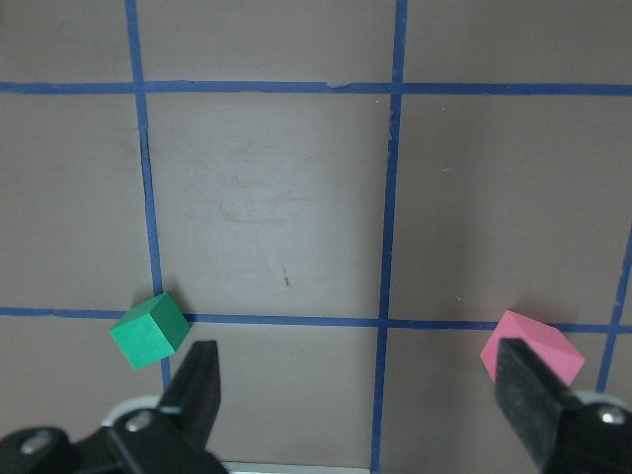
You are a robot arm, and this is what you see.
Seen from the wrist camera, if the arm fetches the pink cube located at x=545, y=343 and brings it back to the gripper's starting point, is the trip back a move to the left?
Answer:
Yes
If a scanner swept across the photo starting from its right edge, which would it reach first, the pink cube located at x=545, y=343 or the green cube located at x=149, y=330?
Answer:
The pink cube
